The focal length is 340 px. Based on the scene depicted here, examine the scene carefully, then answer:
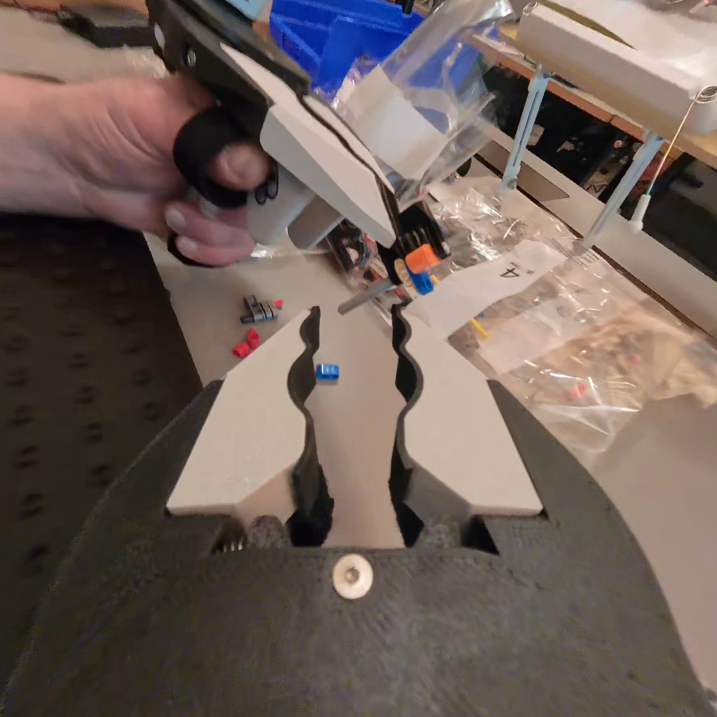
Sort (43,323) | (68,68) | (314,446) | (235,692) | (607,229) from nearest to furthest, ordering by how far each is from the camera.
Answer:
(235,692) < (314,446) < (43,323) < (68,68) < (607,229)

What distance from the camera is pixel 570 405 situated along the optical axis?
23.3 cm

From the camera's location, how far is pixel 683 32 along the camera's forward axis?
0.794 feet

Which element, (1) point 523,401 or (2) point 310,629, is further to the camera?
(1) point 523,401

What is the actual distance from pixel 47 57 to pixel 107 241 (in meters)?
0.38

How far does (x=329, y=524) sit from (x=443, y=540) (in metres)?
0.14

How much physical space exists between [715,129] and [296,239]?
30.4 cm

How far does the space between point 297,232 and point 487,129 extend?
206 mm

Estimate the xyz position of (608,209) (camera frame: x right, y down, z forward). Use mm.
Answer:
(252, -152, 335)

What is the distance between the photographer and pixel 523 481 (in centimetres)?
6.9

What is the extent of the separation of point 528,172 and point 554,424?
0.52 m

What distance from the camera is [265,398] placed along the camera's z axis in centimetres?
8.7

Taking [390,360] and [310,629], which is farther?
[390,360]

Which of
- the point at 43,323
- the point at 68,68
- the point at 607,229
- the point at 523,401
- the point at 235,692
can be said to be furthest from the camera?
the point at 607,229

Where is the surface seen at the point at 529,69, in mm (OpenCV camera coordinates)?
(791, -1342, 1505)

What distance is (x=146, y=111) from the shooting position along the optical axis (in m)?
0.14

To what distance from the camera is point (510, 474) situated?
0.07 metres

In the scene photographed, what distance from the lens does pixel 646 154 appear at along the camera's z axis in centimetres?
28.4

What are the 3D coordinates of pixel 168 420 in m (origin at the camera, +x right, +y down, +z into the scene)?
(-0.093, 0.030, 0.167)

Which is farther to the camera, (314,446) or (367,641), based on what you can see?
(314,446)

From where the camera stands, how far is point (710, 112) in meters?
0.22

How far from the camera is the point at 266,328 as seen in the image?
9.50 inches

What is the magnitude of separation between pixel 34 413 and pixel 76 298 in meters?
0.07
